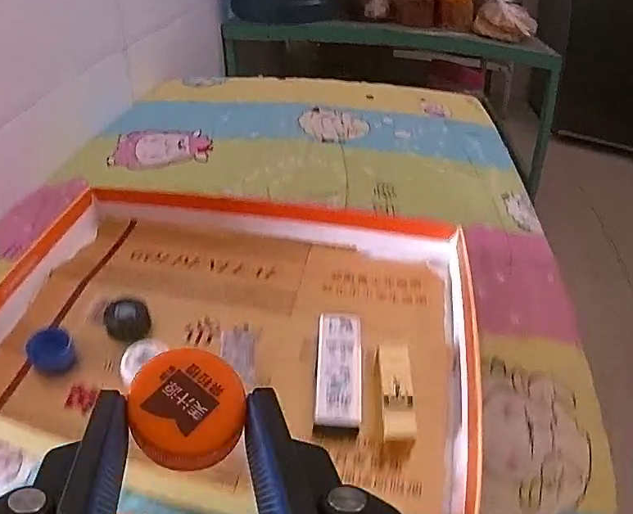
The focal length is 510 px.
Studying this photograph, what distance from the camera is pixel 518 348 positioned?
1.031ft

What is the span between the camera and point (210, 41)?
1005 mm

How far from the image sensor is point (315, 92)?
0.69 m

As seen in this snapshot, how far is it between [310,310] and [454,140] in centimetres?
35.1

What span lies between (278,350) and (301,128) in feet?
1.15

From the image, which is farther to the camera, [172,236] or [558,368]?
[172,236]

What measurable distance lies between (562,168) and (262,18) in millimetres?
1319

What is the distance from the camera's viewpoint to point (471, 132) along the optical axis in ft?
1.98

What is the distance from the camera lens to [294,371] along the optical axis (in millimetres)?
286

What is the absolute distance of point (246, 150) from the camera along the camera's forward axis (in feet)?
1.73

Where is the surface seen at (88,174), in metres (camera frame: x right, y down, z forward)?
(-0.233, -0.088, 0.478)

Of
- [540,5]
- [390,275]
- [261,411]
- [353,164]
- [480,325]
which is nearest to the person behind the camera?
[261,411]

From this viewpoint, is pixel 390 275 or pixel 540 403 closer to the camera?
pixel 540 403

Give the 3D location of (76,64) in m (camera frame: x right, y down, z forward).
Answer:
(-0.275, -0.237, 0.521)

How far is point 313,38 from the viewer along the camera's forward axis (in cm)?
109.0

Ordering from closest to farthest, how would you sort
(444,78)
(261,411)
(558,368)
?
(261,411) → (558,368) → (444,78)

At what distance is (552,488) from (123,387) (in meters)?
0.25

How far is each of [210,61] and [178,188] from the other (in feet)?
2.21

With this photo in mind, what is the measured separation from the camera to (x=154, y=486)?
0.669ft

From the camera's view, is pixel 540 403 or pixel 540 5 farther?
pixel 540 5

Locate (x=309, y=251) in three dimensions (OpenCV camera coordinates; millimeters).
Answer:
(-5, -4, 380)

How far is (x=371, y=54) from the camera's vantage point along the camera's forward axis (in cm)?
178.6

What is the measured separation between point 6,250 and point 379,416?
0.33m
